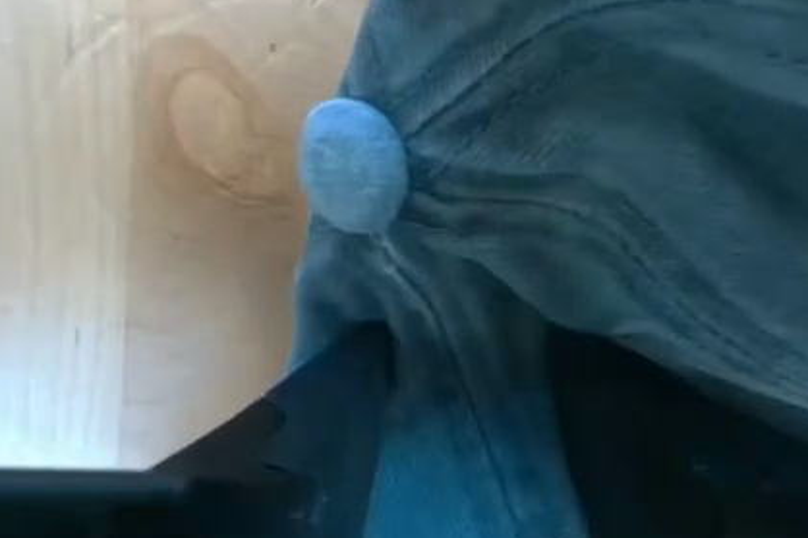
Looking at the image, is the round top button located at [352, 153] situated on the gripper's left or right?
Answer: left
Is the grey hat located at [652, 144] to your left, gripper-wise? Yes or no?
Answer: No
